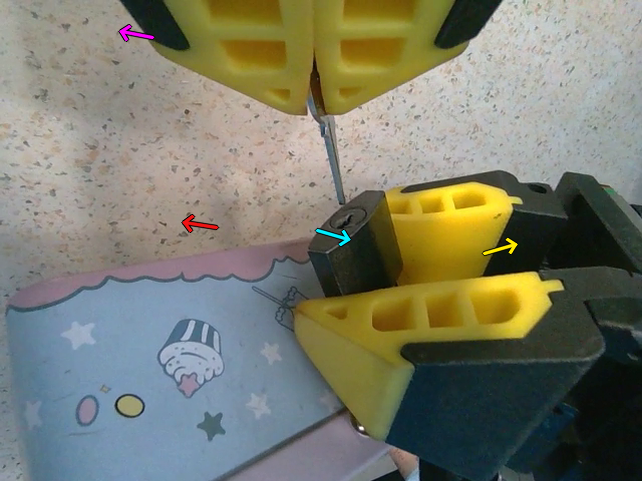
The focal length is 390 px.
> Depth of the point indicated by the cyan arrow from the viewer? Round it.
10 centimeters
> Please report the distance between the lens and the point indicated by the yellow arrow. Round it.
11 centimeters
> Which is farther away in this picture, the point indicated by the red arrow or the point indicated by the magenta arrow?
the point indicated by the red arrow
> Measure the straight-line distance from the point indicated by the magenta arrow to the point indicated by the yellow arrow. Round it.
14 centimeters
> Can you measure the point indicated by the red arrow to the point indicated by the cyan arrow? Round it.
11 centimeters
